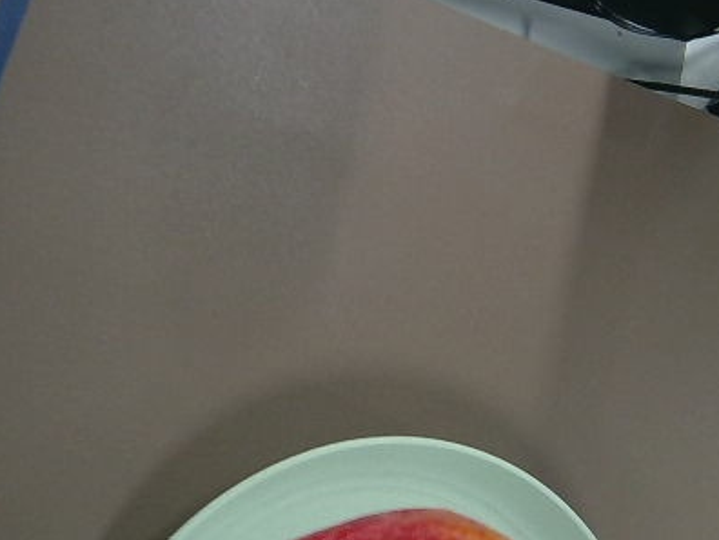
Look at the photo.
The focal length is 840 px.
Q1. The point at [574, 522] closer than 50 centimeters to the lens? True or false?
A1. true

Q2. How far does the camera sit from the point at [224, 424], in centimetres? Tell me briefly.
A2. That's 33.0 centimeters.

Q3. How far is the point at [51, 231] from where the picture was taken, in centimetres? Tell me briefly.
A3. The depth is 31.2 centimeters.

